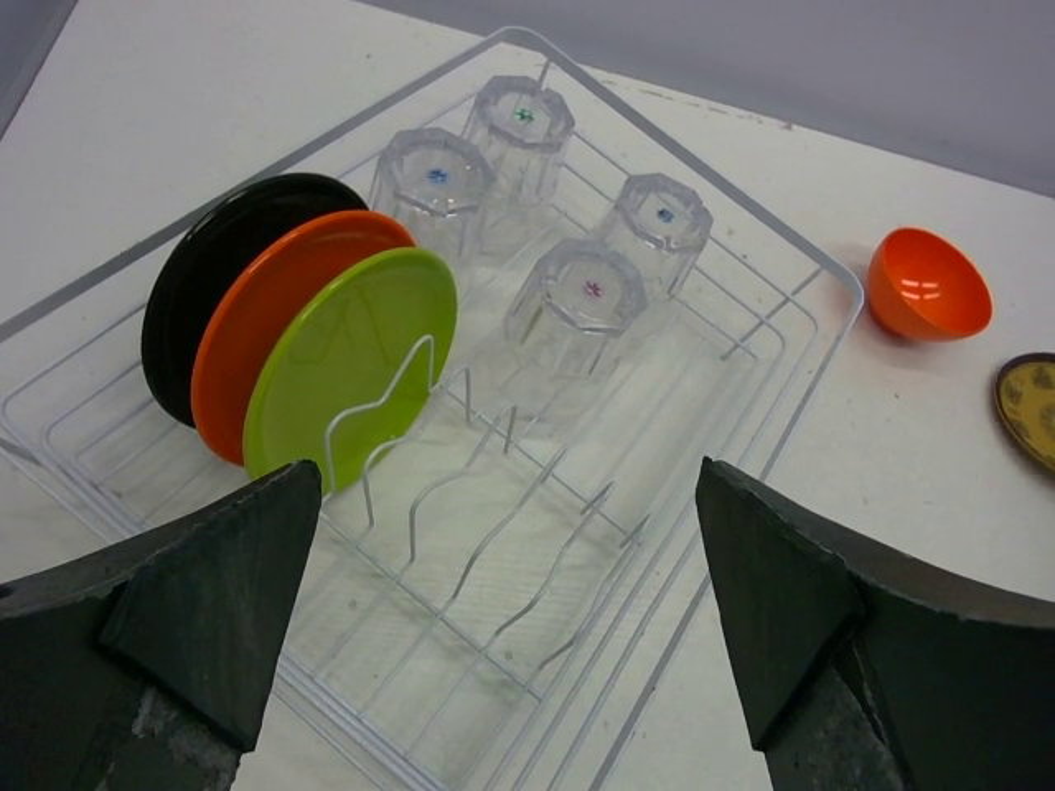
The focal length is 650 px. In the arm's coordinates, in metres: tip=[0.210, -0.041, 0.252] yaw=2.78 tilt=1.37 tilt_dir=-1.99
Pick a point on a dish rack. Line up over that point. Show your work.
Dish rack: at (497, 602)
Where the gripper would land: (397, 658)
Gap right in the image ≈ 0.054 m
Gap up in the image ≈ 0.034 m
Image right, in the arm's axes = (cos(yaw), sin(yaw)) = (cos(2.78), sin(2.78)) = (-0.935, 0.354)
Image up, in the arm's axes = (-sin(yaw), cos(yaw)) = (-0.354, -0.935)
Move = gap right × image right + gap up × image up = 0.054 × (-0.935, 0.354) + 0.034 × (-0.354, -0.935) = (-0.063, -0.013) m
Goal = tip + move = (0.210, -0.041) + (-0.063, -0.013) = (0.147, -0.054) m
Distance to move = √((-0.063)² + (-0.013)²) = 0.064 m
Lined up already (within 0.02 m)? 0.064 ≥ 0.02, so no
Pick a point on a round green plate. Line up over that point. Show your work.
Round green plate: at (335, 361)
Where the gripper would land: (397, 658)
Gap right in the image ≈ -0.053 m
Gap up in the image ≈ 0.117 m
Image right, in the arm's axes = (cos(yaw), sin(yaw)) = (cos(2.78), sin(2.78)) = (-0.935, 0.354)
Image up, in the arm's axes = (-sin(yaw), cos(yaw)) = (-0.354, -0.935)
Move = gap right × image right + gap up × image up = -0.053 × (-0.935, 0.354) + 0.117 × (-0.354, -0.935) = (0.008, -0.128) m
Goal = tip + move = (0.210, -0.041) + (0.008, -0.128) = (0.218, -0.169) m
Distance to move = √(0.008² + (-0.128)²) = 0.128 m
Lined up already (within 0.02 m)? 0.128 ≥ 0.02, so no
